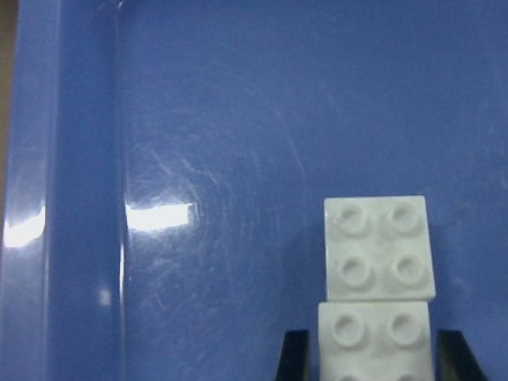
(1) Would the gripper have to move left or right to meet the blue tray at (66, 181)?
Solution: Left for the blue tray at (66, 181).
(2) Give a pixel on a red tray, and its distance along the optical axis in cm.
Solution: The camera can't see the red tray from here.
